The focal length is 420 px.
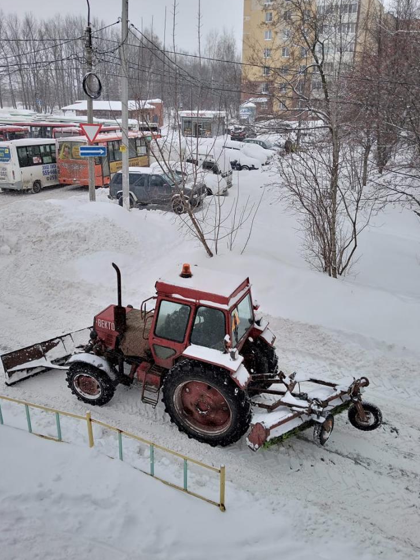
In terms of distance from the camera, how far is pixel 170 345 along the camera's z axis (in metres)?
5.45

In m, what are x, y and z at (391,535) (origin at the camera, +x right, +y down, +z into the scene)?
(1.82, 2.55, 4.20)

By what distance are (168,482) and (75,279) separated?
21.2ft

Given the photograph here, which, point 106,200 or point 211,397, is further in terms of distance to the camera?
point 106,200

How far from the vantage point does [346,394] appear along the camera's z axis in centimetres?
542

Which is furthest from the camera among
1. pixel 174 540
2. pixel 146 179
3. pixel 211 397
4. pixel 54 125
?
pixel 54 125

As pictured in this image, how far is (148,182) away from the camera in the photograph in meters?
16.4

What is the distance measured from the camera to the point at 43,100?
60.2 metres

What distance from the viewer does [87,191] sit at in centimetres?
2080

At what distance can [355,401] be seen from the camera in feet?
17.6

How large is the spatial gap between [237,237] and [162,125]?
2946 centimetres

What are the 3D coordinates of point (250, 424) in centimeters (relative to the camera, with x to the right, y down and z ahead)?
(49, 175, 510)

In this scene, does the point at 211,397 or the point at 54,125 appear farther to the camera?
the point at 54,125

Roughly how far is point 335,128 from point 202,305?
6.48 m

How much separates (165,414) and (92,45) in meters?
11.8

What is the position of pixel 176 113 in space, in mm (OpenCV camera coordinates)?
(-692, -3463, 8723)

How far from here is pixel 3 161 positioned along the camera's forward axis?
1883cm

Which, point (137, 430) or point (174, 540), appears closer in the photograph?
point (174, 540)

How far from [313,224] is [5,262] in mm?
7831

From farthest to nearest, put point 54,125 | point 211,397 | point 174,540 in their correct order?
point 54,125
point 211,397
point 174,540

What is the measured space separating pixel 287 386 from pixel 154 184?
12.4 metres

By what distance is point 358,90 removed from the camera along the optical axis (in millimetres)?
14561

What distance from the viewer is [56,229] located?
11.5 meters
